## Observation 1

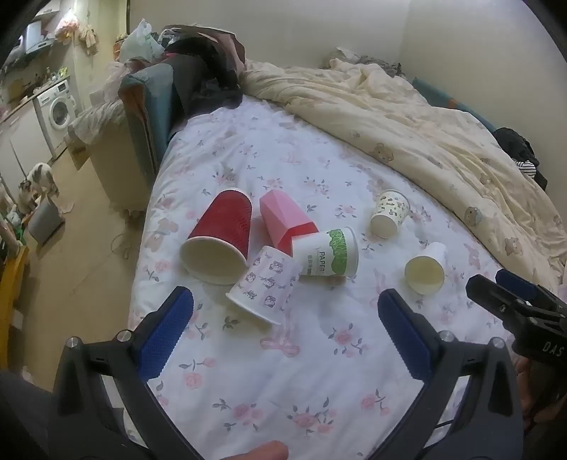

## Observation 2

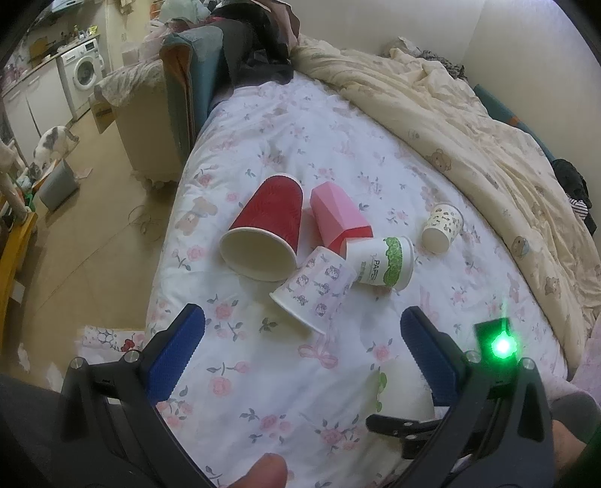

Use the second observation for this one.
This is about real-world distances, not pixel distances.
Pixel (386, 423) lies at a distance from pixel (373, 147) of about 0.52 metres.
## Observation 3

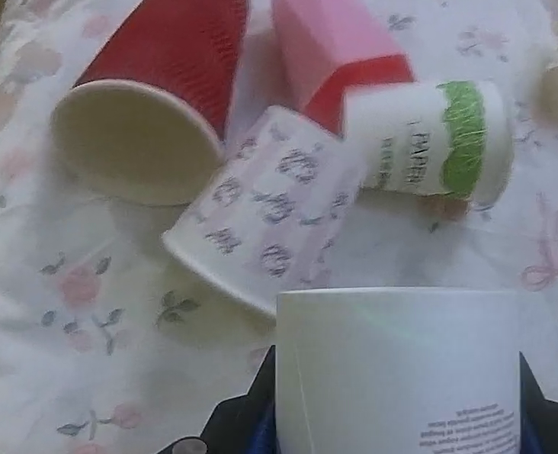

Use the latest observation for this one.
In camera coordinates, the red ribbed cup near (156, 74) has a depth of 0.18 metres.
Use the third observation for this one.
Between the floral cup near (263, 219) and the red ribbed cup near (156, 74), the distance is 0.08 metres.
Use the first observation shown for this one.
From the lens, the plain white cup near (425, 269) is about 0.29 metres away.
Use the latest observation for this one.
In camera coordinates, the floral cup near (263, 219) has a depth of 0.18 metres.
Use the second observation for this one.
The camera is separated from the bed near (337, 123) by 0.51 metres.
